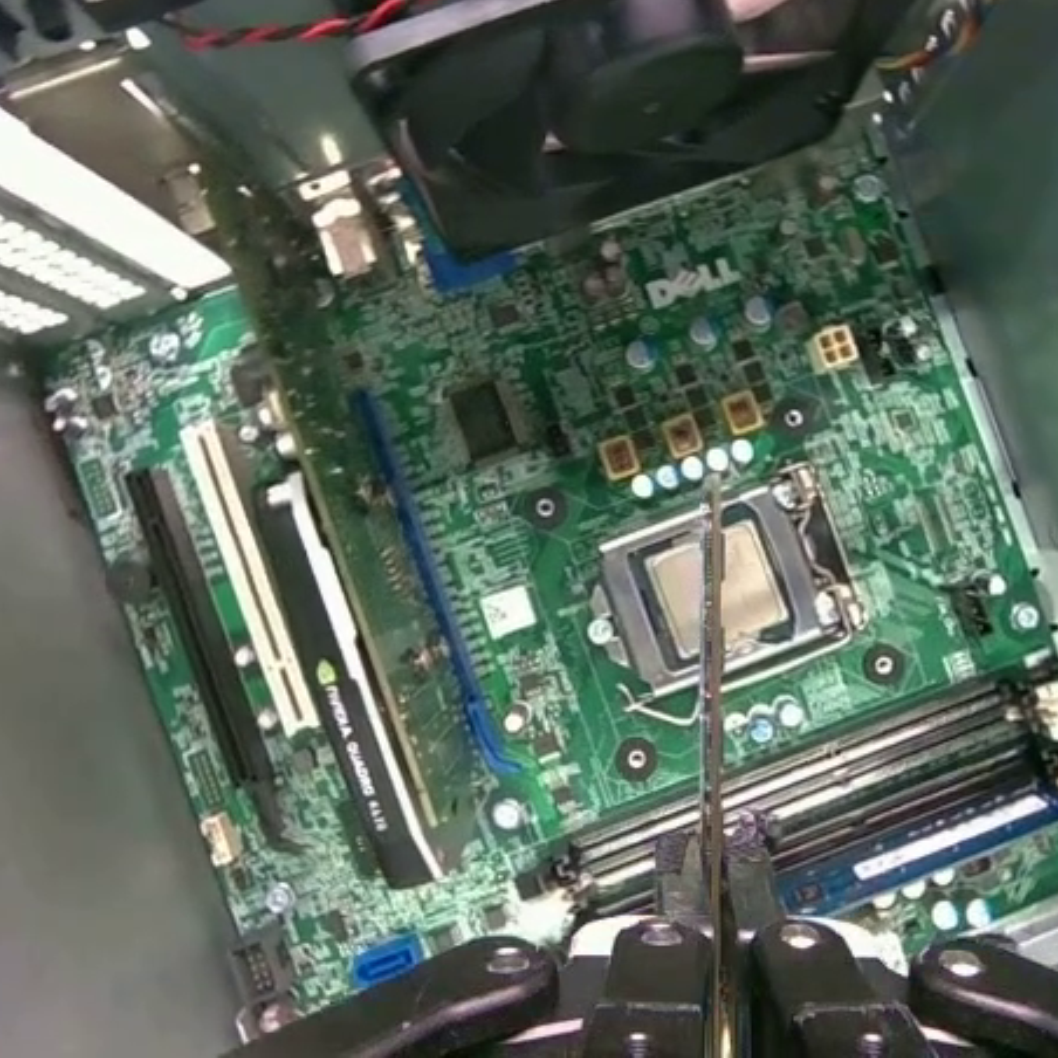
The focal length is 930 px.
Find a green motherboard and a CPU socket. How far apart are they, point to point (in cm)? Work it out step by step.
Green motherboard: at (495, 450), depth ≈ 26.2 cm
CPU socket: at (789, 607), depth ≈ 25.9 cm
Gap across the image ≈ 9.4 cm
Depth gap = 26.2 - 25.9 = 0.3 cm
Straight-line distance = sqrt(gap across the image^2 + depth gap^2) = sqrt(9.4^2 + 0.3^2) = 9.4 cm
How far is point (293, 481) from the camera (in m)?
0.193
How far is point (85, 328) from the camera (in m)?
0.256
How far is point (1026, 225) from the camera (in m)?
0.223
